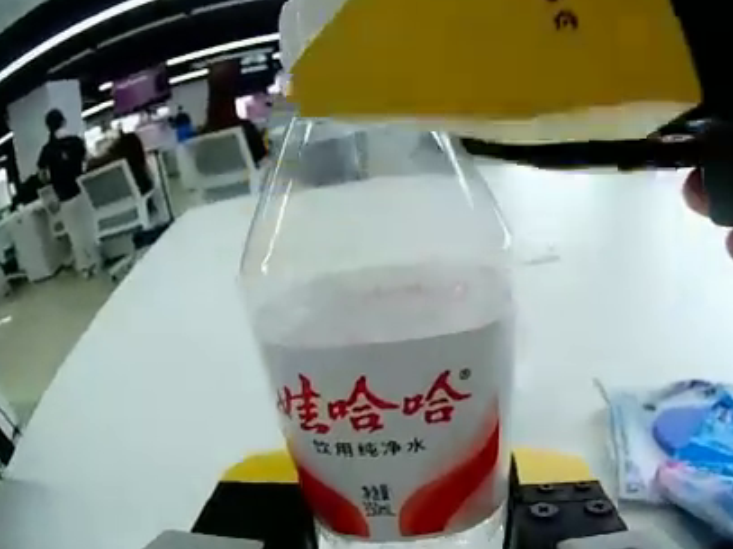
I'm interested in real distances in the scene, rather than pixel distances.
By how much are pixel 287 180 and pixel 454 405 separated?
51 millimetres

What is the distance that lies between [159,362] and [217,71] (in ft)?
10.728

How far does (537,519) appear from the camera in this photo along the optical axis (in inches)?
2.47

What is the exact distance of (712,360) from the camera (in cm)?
26.3

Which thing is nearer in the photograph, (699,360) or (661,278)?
(699,360)

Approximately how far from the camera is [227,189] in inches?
97.20

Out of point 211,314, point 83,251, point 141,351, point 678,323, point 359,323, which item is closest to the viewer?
point 359,323

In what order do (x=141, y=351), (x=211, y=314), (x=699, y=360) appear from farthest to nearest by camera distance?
(x=211, y=314) → (x=141, y=351) → (x=699, y=360)

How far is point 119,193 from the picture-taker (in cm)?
230.3

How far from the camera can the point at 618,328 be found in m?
0.341

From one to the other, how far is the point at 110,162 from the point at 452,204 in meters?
2.919

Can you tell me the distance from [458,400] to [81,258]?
12.388 feet

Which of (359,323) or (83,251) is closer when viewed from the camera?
(359,323)

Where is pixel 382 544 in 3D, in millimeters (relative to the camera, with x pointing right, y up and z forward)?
(3, -61, 71)

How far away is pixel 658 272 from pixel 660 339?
17.4 cm

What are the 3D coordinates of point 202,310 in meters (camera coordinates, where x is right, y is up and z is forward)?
(-0.219, -0.047, 0.476)

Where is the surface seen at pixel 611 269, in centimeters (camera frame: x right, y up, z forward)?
(34.0, 1.0, 45.5)

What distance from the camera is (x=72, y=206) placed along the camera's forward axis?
8.155 feet

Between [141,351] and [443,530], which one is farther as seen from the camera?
[141,351]

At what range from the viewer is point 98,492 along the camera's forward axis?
222mm

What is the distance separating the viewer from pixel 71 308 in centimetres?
234.3

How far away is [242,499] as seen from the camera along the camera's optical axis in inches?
2.98

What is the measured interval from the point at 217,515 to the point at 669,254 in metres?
0.662
